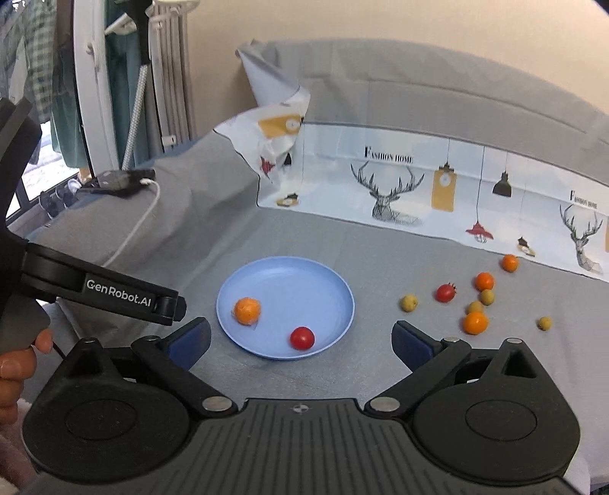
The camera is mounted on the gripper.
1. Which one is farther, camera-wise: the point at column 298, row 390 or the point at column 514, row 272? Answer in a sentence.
Between the point at column 298, row 390 and the point at column 514, row 272, the object deeper in the scene is the point at column 514, row 272.
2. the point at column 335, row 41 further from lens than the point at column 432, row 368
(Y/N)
Y
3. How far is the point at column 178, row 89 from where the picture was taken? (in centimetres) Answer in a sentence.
The distance from the camera to the point at column 178, row 89 is 87.9 cm.
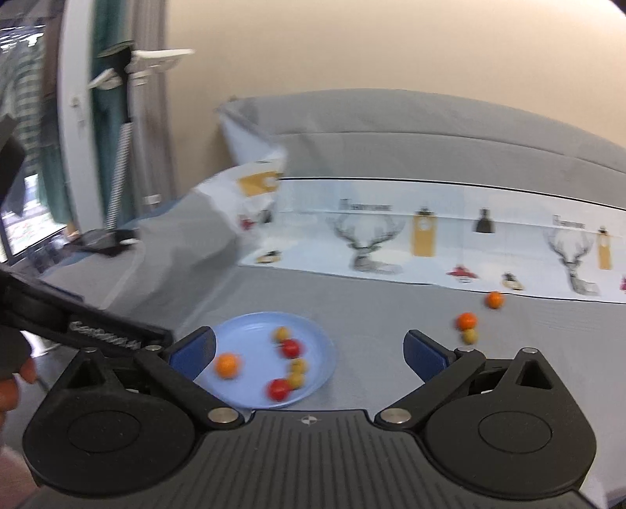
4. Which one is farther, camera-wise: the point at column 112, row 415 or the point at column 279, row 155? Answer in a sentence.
Between the point at column 112, row 415 and the point at column 279, row 155, the object deeper in the scene is the point at column 279, row 155.
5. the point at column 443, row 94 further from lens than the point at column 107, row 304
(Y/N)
Y
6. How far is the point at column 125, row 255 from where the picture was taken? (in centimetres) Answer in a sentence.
The distance from the camera to the point at column 125, row 255 is 39.9 cm.
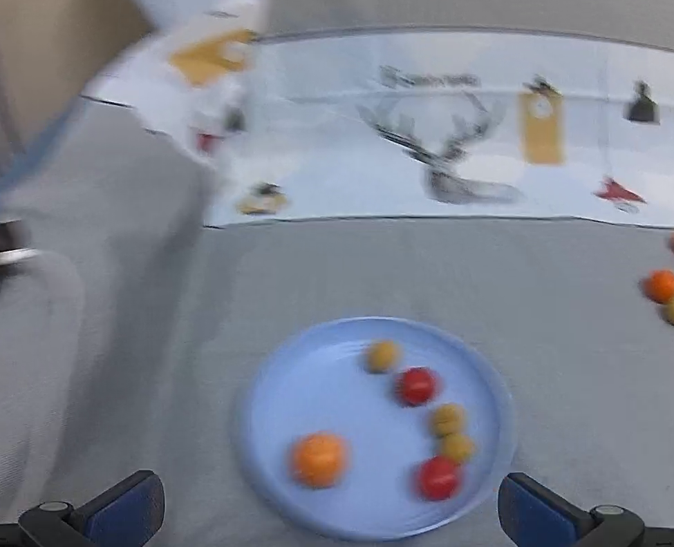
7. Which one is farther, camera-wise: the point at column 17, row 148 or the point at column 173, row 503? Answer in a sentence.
Between the point at column 17, row 148 and the point at column 173, row 503, the object deeper in the scene is the point at column 17, row 148.
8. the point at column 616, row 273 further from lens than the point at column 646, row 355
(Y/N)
Y
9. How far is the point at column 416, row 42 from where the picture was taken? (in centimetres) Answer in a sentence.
The distance from the camera to the point at column 416, row 42 is 63.4 cm.
